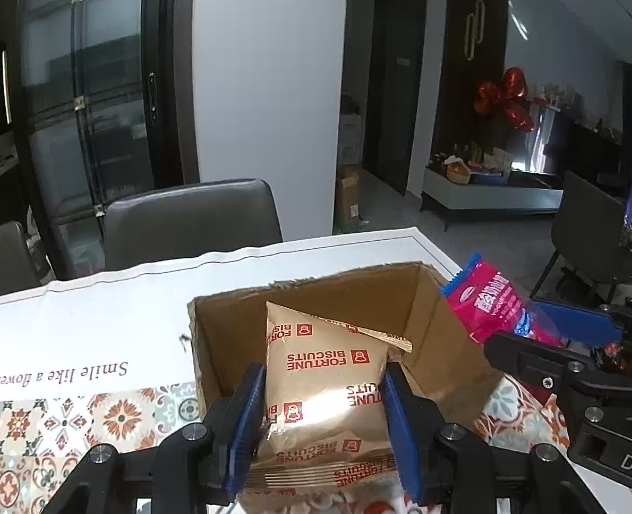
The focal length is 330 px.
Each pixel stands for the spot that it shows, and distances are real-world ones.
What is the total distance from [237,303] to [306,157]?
120.6cm

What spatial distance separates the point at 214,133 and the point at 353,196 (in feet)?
2.382

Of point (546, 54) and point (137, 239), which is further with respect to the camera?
point (546, 54)

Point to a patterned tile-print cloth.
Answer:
[61,421]

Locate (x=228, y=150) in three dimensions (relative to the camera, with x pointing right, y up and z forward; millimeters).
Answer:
(-356, 440, 1259)

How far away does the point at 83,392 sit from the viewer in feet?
1.073

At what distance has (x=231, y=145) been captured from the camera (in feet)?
4.101

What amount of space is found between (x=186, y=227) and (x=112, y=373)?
0.342 m

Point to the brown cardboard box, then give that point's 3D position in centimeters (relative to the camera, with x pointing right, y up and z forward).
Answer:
[231, 347], at (-8.2, -8.6, 29.9)

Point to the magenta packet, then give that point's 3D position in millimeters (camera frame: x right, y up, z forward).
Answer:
(492,304), at (91, -23, 151)

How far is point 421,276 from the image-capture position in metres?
0.329

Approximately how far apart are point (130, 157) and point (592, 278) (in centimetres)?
215.1

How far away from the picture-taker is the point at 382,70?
9.736ft

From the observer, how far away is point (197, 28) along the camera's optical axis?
3.108 ft

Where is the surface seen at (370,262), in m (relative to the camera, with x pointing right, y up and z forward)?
(0.101, -0.009, 0.604)

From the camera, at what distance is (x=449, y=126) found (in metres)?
2.317

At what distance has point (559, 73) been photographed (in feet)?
7.268

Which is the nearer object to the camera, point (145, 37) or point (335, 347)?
point (335, 347)

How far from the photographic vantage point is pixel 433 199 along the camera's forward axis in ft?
8.143

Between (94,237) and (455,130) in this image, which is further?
(455,130)
